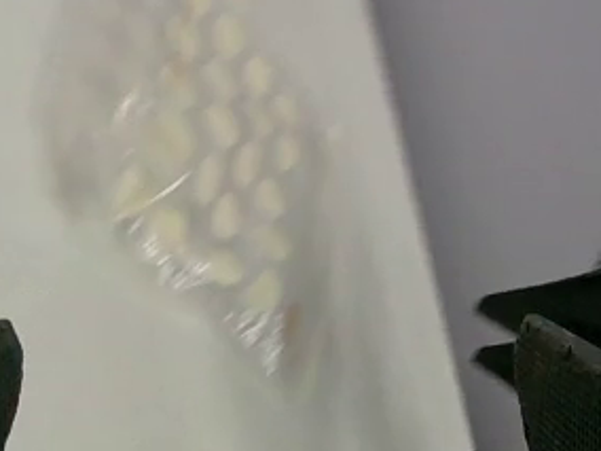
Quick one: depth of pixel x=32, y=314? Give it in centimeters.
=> 39.8 cm
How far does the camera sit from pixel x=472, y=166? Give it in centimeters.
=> 92.3 cm
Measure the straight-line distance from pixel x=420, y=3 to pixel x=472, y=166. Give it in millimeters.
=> 201 mm
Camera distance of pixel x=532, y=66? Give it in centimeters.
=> 89.1 cm
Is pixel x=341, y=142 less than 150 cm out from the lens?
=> yes
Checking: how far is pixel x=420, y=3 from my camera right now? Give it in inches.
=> 37.7 in
